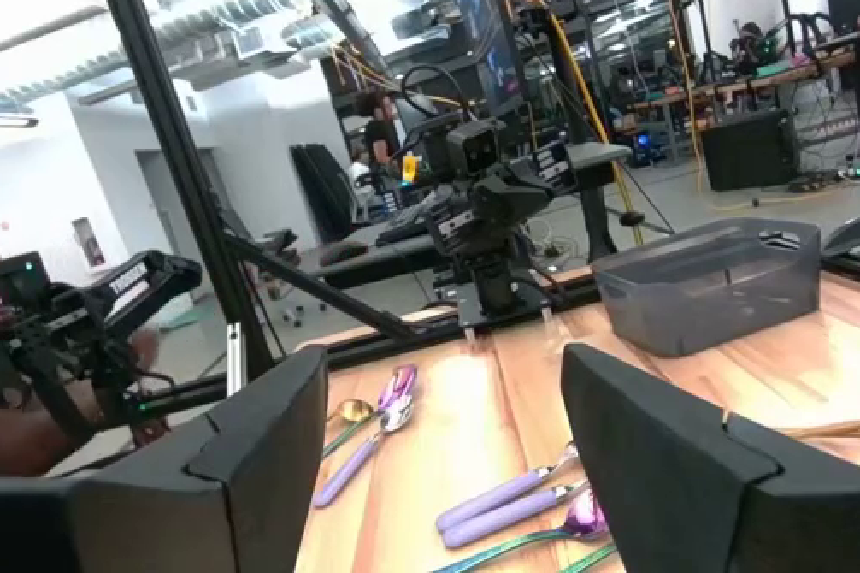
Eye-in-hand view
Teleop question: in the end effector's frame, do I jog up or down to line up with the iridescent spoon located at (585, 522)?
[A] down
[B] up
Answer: [A]
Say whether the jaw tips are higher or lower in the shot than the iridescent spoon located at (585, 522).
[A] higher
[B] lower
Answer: [A]
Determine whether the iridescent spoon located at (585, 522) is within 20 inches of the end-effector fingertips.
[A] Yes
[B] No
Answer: [A]
